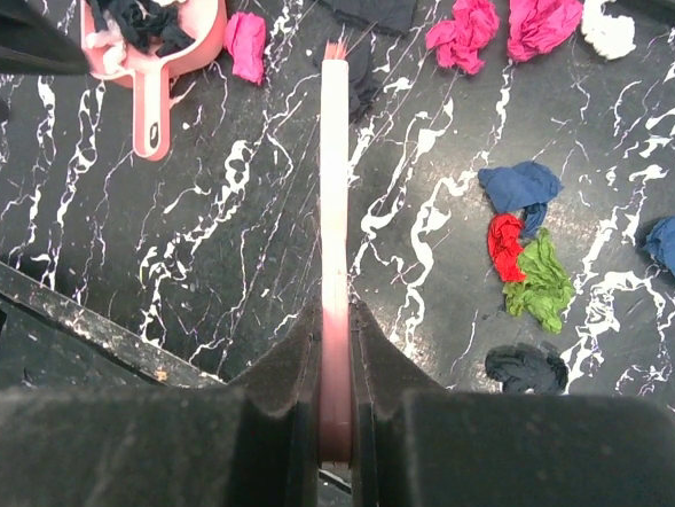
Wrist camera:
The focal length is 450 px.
- Give the pixel coordinates of the table.
= 238,259
- At which pixel can you see any loose paper scraps, and how far away, in cm?
= 523,186, 31.0cm
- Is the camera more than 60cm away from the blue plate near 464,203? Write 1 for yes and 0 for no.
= not in the image
- I need to know which is nearer the camera, the spot at 487,131 or the spot at 24,82.
= spot at 487,131
